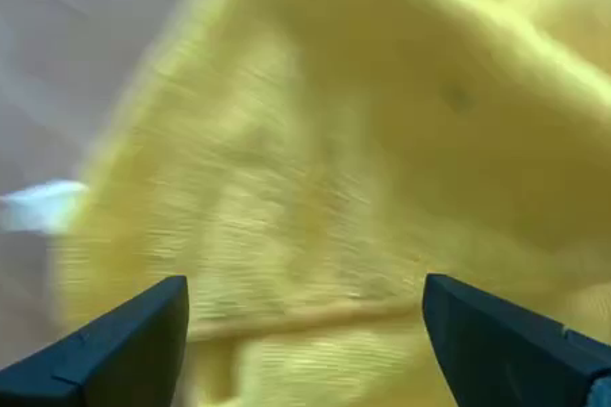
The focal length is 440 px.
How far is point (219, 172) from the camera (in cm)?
15.9
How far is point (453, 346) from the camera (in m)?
0.092
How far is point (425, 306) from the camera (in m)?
0.105
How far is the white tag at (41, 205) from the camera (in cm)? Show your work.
Physical size ≈ 2.1 cm
Edges: (36, 186), (50, 235)
Size in the image = √((50 - 36)² + (235 - 186)²) = 51 px
Depth = focal length · physical size / size in the image = 440 · 2.1 / 51 = 18.1 cm
